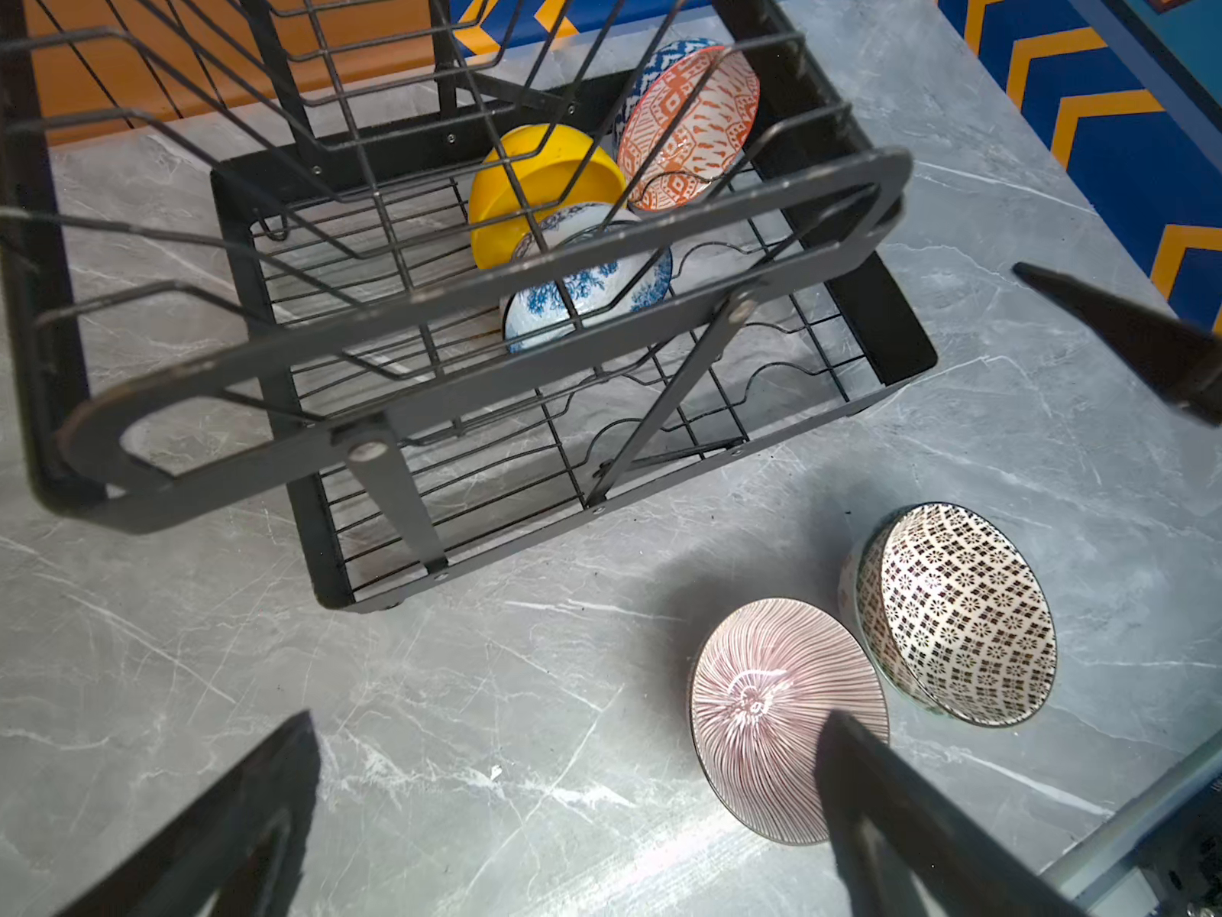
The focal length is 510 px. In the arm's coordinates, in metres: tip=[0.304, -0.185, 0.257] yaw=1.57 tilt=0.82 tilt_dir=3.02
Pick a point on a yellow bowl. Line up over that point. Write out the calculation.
Yellow bowl: pixel (546, 170)
Where the gripper would land: (520, 677)
Error right in the picture ~ 0.005 m
Error up in the picture ~ 0.262 m
Picture right, in the arm's axes = (cos(yaw), sin(yaw)) = (cos(1.57), sin(1.57)) = (0.001, 1.000)
Picture up, in the arm's axes = (-sin(yaw), cos(yaw)) = (-1.000, 0.001)
Move = error right * picture right + error up * picture up = 0.005 * (0.001, 1.000) + 0.262 * (-1.000, 0.001) = (-0.262, 0.005) m
Target = tip + move = (0.304, -0.185) + (-0.262, 0.005) = (0.042, -0.180) m
Length of the move = sqrt((-0.262)**2 + 0.005**2) = 0.262 m
Lined up before moving (within 0.02 m)? 0.262 >= 0.02, so no
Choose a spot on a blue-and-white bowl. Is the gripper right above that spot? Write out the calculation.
Blue-and-white bowl: pixel (689, 46)
Where the gripper would land: (520, 677)
Error right in the picture ~ 0.098 m
Error up in the picture ~ 0.366 m
Picture right, in the arm's axes = (cos(yaw), sin(yaw)) = (cos(1.57), sin(1.57)) = (0.001, 1.000)
Picture up, in the arm's axes = (-sin(yaw), cos(yaw)) = (-1.000, 0.001)
Move = error right * picture right + error up * picture up = 0.098 * (0.001, 1.000) + 0.366 * (-1.000, 0.001) = (-0.366, 0.098) m
Target = tip + move = (0.304, -0.185) + (-0.366, 0.098) = (-0.062, -0.087) m
Length of the move = sqrt((-0.366)**2 + 0.098**2) = 0.379 m
Lined up (within 0.02 m)? 0.379 >= 0.02, so no
